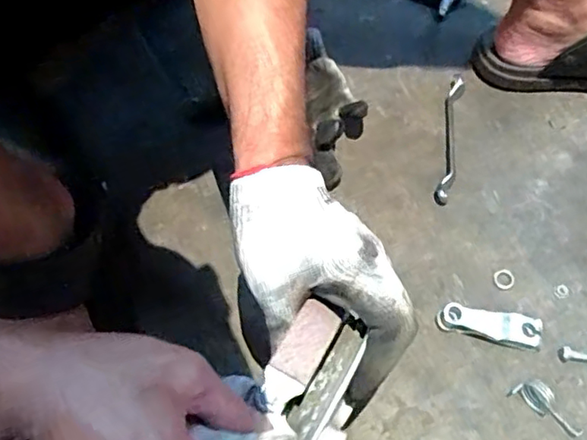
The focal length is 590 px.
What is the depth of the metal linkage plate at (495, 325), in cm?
50.0
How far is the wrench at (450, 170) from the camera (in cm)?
60.2
